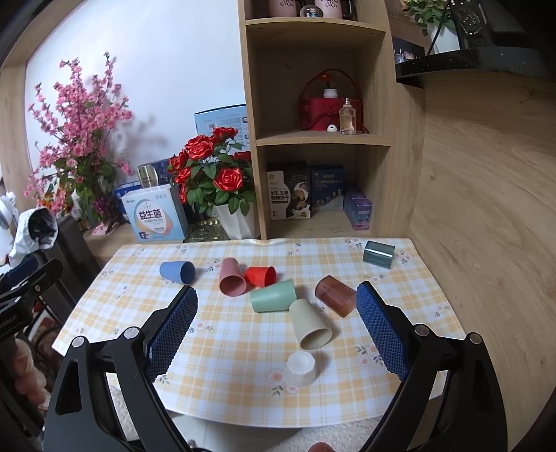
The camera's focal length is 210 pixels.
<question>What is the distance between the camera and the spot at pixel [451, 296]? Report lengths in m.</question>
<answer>Approximately 0.431 m.</answer>
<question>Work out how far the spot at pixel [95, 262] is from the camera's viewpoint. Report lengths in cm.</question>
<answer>Approximately 83.2 cm.</answer>
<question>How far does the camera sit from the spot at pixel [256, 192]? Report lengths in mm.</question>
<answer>Approximately 660 mm.</answer>
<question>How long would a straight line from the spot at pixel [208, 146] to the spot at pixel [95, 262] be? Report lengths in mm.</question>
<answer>Approximately 909 mm.</answer>
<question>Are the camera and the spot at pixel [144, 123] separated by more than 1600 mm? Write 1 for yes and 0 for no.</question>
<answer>0</answer>
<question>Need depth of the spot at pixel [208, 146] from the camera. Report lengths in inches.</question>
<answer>Approximately 21.5 in.</answer>
